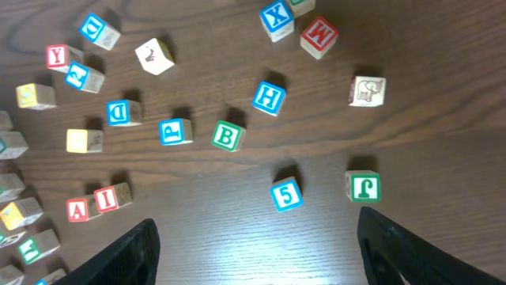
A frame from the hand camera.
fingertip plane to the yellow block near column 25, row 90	273 mm
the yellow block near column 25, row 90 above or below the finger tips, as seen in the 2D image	above
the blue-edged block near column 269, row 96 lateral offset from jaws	right: 21 mm
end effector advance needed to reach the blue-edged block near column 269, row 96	216 mm
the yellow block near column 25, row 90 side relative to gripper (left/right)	left
